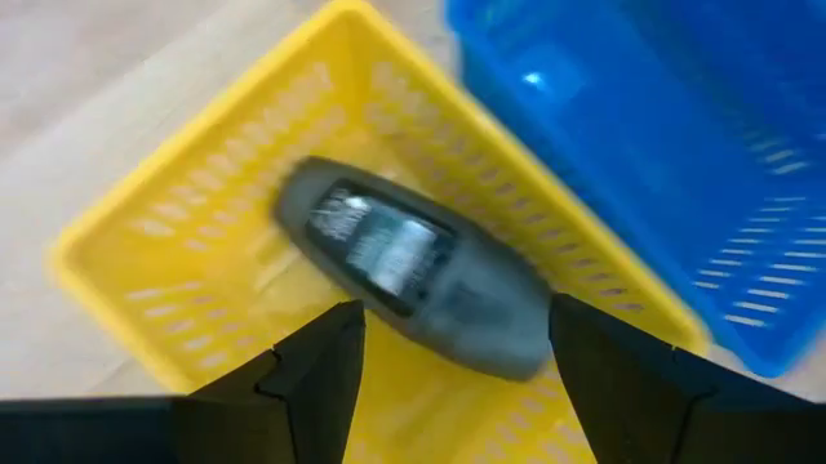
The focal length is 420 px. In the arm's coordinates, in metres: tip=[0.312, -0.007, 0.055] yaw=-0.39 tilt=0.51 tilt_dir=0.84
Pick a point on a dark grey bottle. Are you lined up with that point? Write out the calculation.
Dark grey bottle: at (413, 277)
Spot straight below the gripper: (437, 306)
Error right in the image ≈ -0.007 m
Error up in the image ≈ 0.009 m
Image right, in the arm's axes = (cos(yaw), sin(yaw)) = (cos(-0.39), sin(-0.39)) = (0.925, -0.380)
Image up, in the arm's axes = (-sin(yaw), cos(yaw)) = (0.380, 0.925)
Move = error right × image right + error up × image up = -0.007 × (0.925, -0.380) + 0.009 × (0.380, 0.925) = (-0.003, 0.011) m
New position = tip + move = (0.312, -0.007) + (-0.003, 0.011) = (0.309, 0.004) m
Length of the move = √((-0.003)² + 0.011²) = 0.011 m
Lined up (within 0.02 m)? 0.011 < 0.02, so yes
